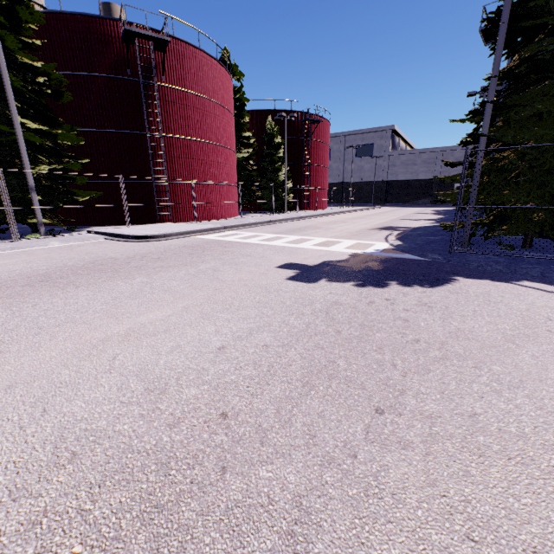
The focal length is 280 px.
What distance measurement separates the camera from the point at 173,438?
2.32 meters

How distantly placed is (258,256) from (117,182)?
15040 mm

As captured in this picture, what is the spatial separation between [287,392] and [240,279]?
4.27 metres

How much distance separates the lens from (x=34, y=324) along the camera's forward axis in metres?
4.46

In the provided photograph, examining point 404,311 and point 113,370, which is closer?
point 113,370

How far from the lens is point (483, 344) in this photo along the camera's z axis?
3.72 metres

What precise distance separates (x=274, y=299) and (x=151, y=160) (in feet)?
59.4

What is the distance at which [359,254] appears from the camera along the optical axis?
31.8 feet

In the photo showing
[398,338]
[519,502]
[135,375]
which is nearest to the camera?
[519,502]

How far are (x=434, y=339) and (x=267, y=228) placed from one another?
15.1 meters

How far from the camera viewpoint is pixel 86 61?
16.8 meters

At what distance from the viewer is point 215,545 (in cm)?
160

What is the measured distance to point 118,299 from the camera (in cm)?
555

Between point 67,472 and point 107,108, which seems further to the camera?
point 107,108

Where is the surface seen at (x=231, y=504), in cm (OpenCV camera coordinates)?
(-30, 149, 182)

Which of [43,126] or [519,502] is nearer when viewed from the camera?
[519,502]

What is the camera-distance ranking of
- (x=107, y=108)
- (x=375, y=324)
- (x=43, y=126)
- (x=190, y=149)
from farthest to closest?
(x=190, y=149) > (x=107, y=108) > (x=43, y=126) > (x=375, y=324)

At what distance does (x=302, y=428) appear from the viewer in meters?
2.41

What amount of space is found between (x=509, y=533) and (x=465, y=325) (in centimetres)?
313

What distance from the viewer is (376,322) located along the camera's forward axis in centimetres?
441

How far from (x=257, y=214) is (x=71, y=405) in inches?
1174

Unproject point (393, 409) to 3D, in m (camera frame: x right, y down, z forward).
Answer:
(1.10, 1.25, 2.61)

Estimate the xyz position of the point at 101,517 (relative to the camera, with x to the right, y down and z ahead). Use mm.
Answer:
(-1106, 1516, 1748)
